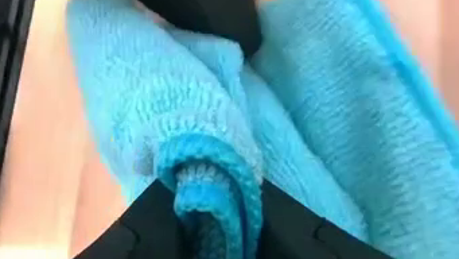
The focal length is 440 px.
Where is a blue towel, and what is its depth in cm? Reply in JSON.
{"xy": [319, 116], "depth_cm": 12.3}
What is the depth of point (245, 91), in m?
0.124
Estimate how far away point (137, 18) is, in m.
0.133
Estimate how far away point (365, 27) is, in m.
0.121
